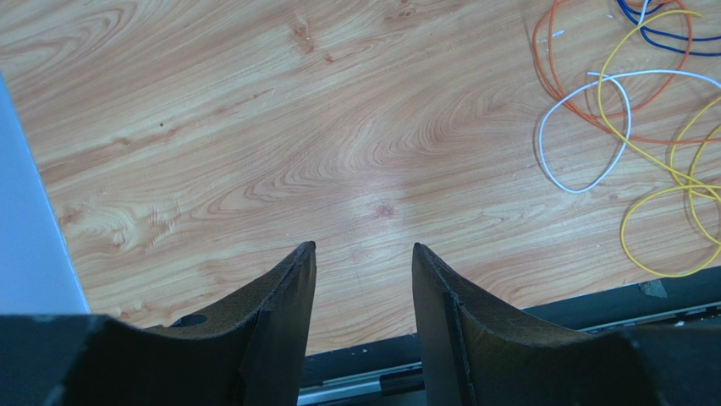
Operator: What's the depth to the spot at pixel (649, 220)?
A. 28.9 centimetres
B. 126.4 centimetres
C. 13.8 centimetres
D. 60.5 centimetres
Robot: A
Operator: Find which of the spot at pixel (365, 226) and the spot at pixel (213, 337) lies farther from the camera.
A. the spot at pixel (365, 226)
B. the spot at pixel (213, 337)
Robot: A
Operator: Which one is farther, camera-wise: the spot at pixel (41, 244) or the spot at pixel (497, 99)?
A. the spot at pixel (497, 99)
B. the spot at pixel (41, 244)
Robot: B
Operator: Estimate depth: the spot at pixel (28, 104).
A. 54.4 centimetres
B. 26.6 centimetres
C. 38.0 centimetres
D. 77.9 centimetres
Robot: C
